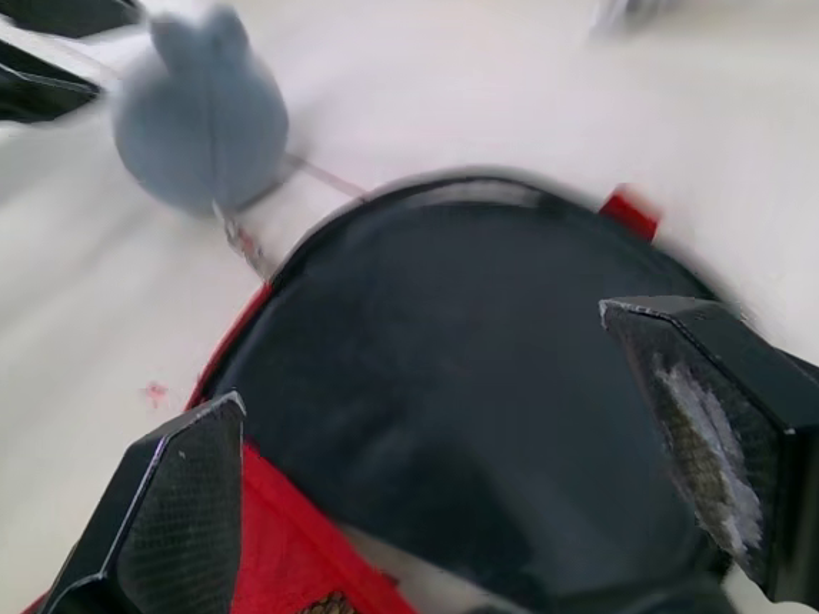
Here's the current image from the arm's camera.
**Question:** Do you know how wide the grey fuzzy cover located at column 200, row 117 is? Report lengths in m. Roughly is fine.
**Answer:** Around 0.08 metres, I'd say.

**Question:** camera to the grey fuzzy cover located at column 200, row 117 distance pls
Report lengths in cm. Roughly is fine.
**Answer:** 27 centimetres.

